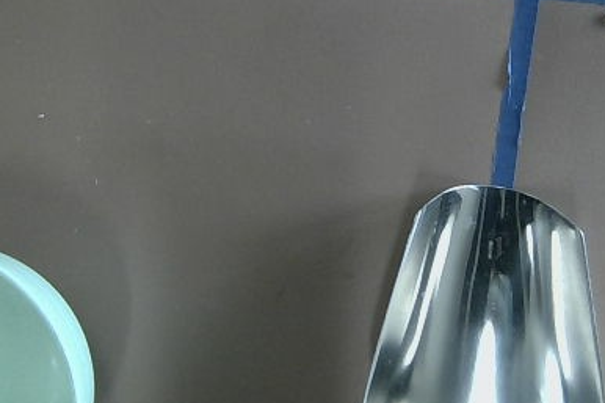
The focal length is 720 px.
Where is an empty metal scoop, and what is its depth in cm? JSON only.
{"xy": [488, 366], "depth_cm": 30.2}
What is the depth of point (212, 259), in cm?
33.6
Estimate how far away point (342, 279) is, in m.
0.331
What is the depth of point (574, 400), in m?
0.296
